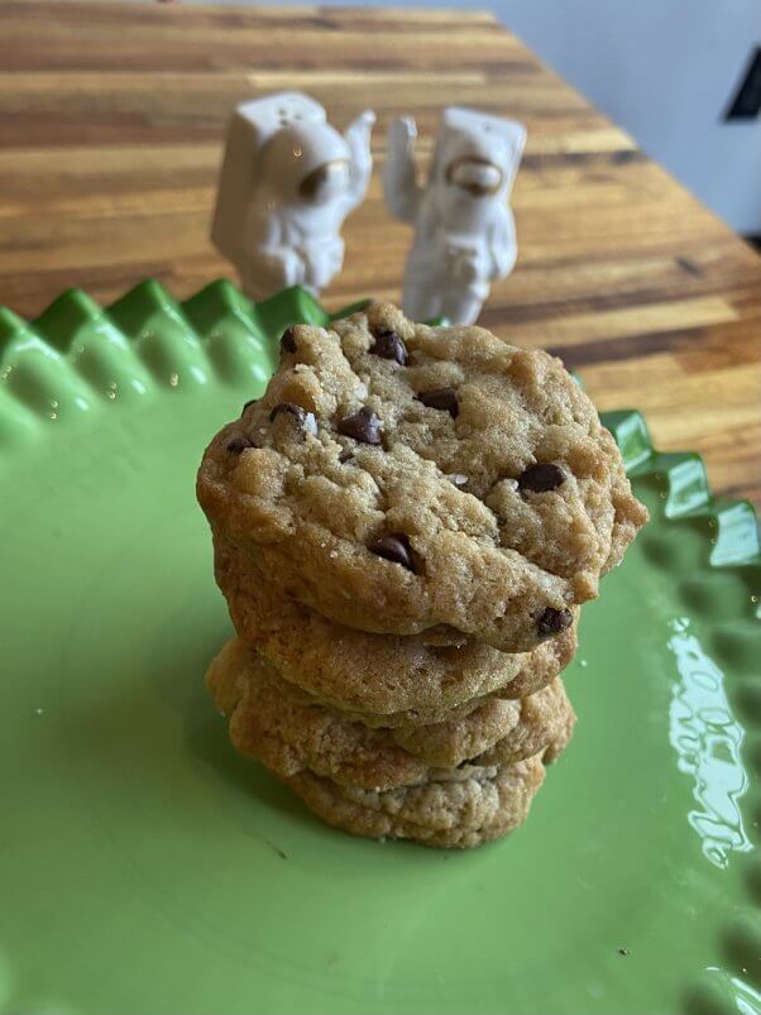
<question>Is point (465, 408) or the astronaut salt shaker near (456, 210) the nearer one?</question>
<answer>Point (465, 408).</answer>
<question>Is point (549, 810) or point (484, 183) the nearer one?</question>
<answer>Point (549, 810).</answer>
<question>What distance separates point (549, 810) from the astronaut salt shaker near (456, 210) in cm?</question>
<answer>Around 26.6 cm.</answer>
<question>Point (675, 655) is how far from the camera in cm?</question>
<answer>Around 55.7 cm.</answer>
